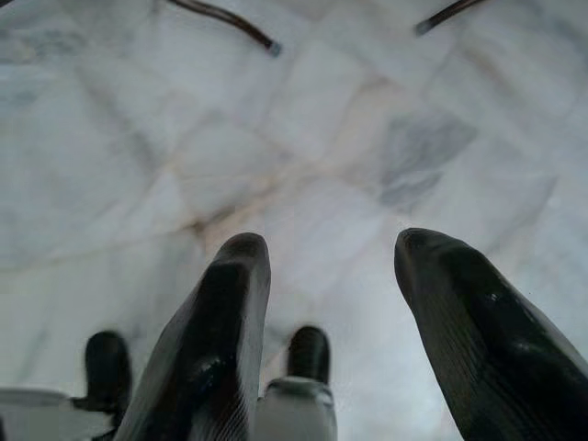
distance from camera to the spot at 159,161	0.758 m
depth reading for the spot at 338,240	0.696 m
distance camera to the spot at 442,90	0.811 m
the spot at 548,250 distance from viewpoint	0.708 m
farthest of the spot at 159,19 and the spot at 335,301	the spot at 159,19
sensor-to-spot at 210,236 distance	0.689 m
